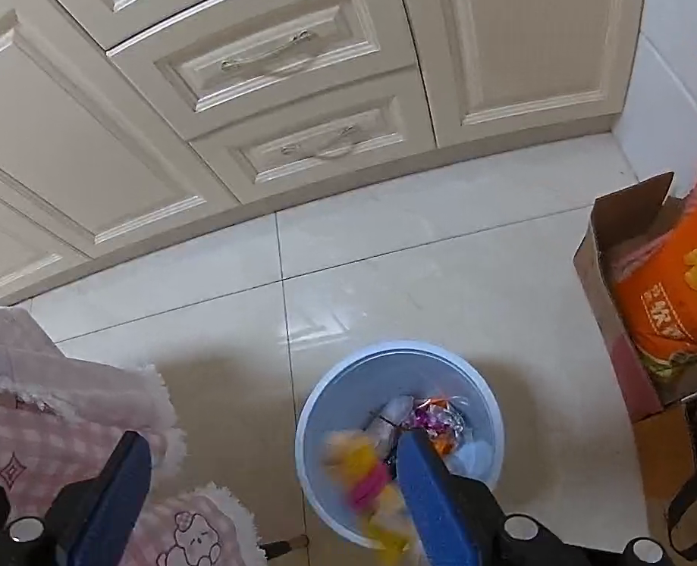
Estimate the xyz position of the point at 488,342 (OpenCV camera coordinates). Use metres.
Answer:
(0.247, 0.101, 0.795)

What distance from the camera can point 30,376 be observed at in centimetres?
32.3

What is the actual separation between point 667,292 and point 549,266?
0.279m

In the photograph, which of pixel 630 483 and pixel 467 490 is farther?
pixel 630 483

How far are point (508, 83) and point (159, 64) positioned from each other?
22.19 inches

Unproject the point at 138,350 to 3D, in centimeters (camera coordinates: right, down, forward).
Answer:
(-46.9, 14.9, 97.0)

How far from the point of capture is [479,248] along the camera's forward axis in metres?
0.864

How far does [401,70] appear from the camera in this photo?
68.0cm

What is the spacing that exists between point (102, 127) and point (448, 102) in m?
0.580

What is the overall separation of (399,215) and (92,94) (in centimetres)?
60.7

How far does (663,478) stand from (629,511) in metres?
0.141

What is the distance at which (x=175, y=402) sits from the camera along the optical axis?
896 mm

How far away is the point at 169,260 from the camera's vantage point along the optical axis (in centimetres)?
103.7

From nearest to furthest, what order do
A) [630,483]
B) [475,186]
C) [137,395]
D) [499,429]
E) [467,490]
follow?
[467,490]
[137,395]
[499,429]
[630,483]
[475,186]

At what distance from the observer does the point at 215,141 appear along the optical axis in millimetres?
754

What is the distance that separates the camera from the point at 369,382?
2.082ft

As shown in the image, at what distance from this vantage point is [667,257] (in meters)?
0.548

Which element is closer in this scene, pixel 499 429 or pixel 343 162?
pixel 499 429

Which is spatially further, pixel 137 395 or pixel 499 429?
pixel 499 429

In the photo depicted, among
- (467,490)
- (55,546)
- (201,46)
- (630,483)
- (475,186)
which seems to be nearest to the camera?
(55,546)

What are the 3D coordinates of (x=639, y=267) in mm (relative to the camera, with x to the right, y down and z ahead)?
(446, -32, 614)

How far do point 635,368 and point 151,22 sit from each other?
2.671 feet

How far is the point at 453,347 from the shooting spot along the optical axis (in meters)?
0.807
